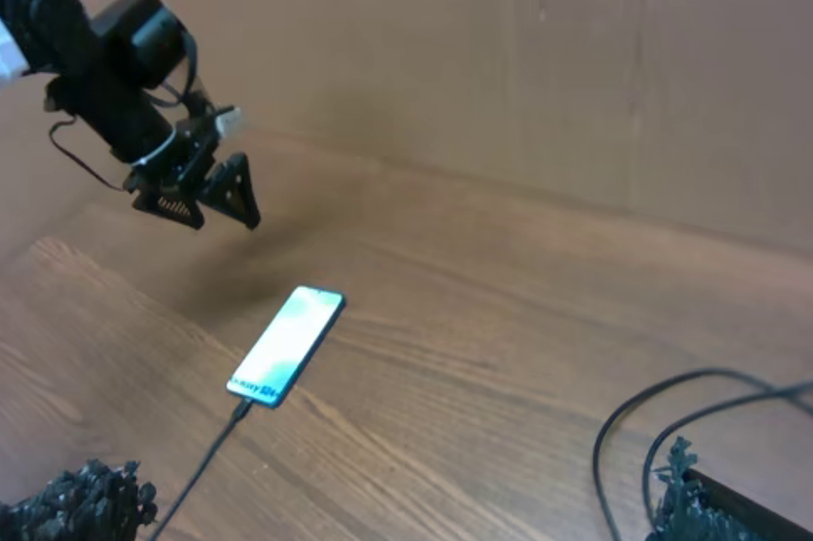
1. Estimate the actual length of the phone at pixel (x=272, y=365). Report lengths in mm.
156 mm
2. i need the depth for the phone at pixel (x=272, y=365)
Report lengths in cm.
60.5 cm
